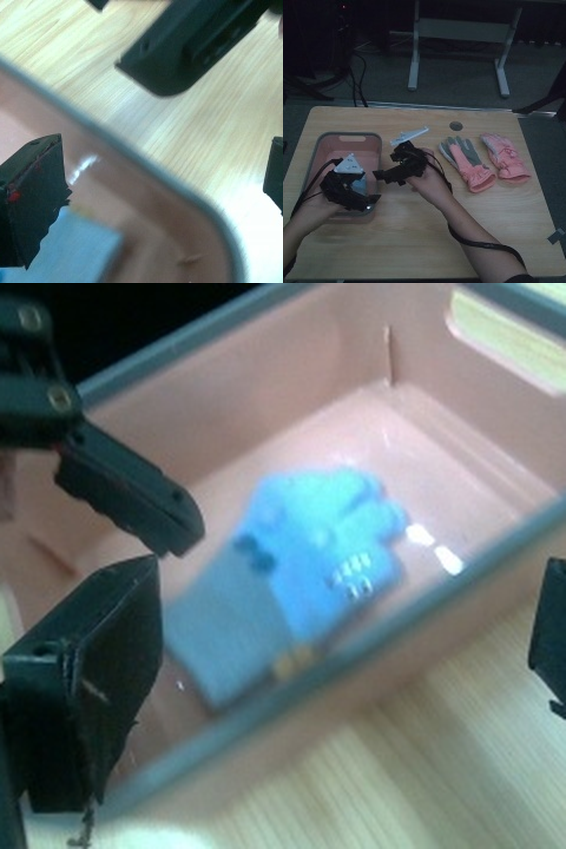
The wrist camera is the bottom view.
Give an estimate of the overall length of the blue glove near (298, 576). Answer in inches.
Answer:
Around 5.3 inches, longest side.
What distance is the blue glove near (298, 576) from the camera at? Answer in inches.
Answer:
Roughly 9.5 inches.
